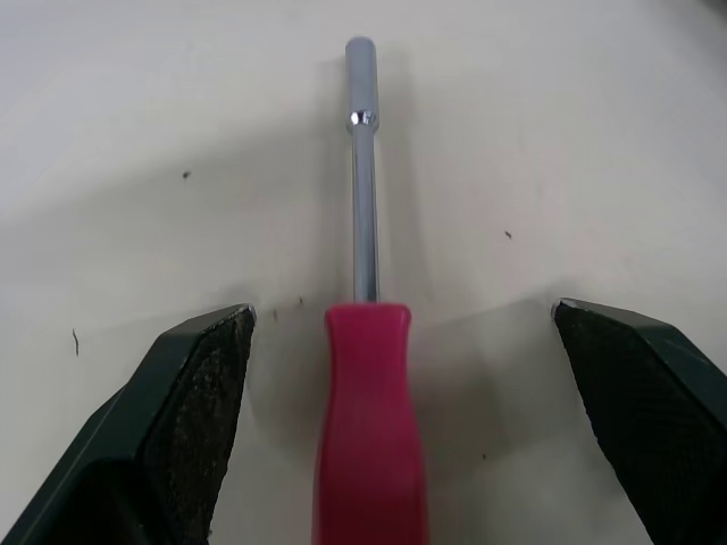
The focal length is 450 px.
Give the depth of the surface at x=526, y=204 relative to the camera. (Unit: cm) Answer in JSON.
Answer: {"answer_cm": 11.6}
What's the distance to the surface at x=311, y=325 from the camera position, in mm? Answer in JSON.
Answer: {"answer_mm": 106}
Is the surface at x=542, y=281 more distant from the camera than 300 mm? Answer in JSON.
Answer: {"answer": false}
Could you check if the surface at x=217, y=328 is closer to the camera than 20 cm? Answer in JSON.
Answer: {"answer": true}
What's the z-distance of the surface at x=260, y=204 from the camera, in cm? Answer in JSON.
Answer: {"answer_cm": 12.0}
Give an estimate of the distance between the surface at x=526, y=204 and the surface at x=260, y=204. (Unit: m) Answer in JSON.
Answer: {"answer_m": 0.070}
